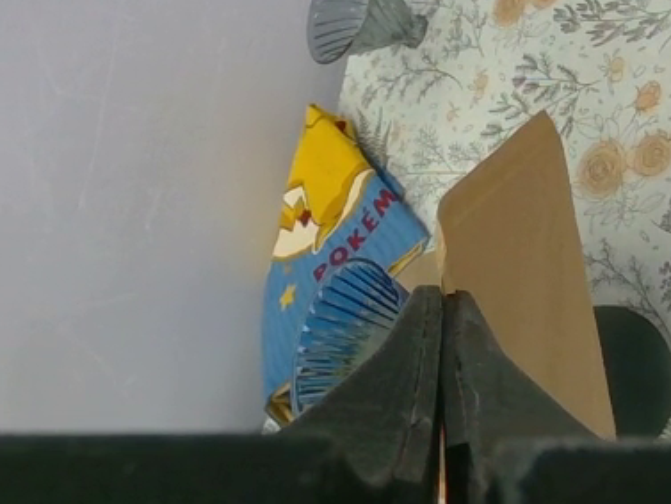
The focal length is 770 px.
**Question:** Does the spot at pixel [323, 107] appear closer to the camera than the spot at pixel [598, 196] in this picture?
**Answer:** no

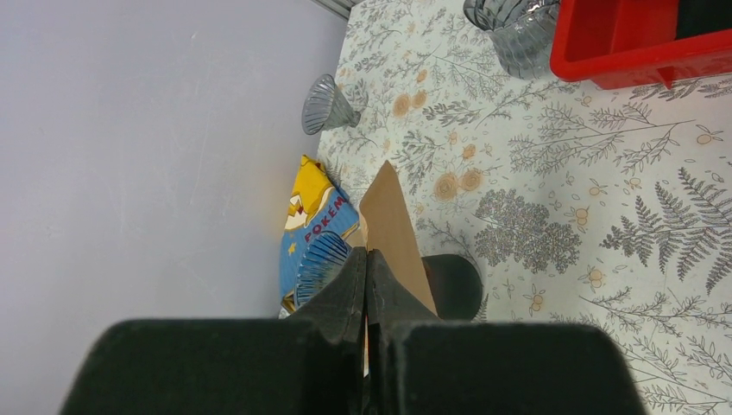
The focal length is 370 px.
**Question:** Does the spot at pixel [453, 148] appear closer to the camera than the spot at pixel [564, 97] in this picture?
**Answer:** no

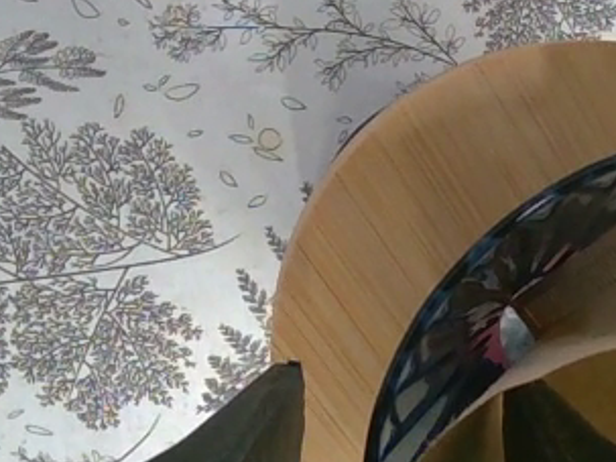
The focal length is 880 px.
**Question:** Does the spot at pixel [171, 104] appear closer to the camera than the spot at pixel [389, 174] in this picture?
**Answer:** no

